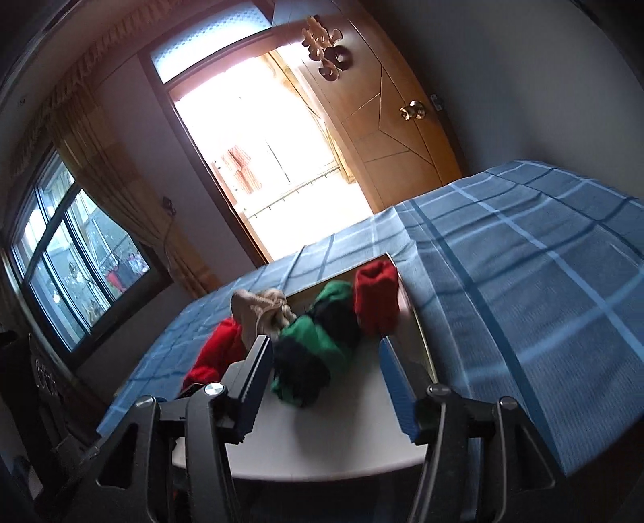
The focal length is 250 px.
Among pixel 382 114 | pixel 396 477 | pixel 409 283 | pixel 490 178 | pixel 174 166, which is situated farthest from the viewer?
pixel 174 166

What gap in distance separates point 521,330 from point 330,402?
16.9 centimetres

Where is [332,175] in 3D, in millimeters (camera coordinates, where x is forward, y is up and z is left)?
(2351, 1028, -79)

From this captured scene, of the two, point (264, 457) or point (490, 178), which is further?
point (490, 178)

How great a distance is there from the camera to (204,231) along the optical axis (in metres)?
1.298

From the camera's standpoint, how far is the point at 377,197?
1.412m

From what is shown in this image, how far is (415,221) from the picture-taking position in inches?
16.90

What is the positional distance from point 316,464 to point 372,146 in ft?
3.992

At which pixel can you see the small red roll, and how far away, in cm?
(376, 295), 22.2 cm

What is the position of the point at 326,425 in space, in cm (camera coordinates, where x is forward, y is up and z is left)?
(17.1, -11.7, -0.2)

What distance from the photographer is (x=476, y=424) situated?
60 millimetres

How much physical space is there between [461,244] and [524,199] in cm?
16.1

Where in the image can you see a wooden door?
(394, 121)

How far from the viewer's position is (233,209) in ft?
4.440

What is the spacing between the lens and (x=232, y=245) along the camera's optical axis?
1378mm

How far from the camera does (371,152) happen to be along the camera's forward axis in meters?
1.111

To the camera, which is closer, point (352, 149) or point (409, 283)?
point (409, 283)

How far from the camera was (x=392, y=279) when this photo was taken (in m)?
0.224

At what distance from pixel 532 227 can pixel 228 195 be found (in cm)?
147.1
